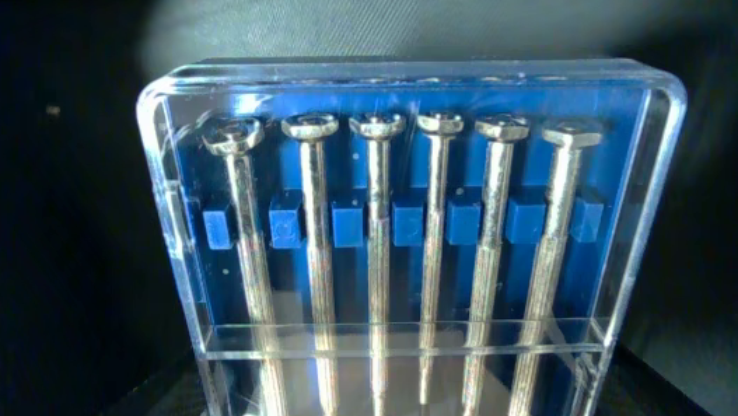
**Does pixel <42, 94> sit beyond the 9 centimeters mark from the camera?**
Yep.

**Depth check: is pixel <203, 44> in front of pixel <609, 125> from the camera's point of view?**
Nope.

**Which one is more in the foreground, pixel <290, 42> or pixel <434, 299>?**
pixel <434, 299>

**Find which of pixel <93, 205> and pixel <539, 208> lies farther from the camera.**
pixel <93, 205>

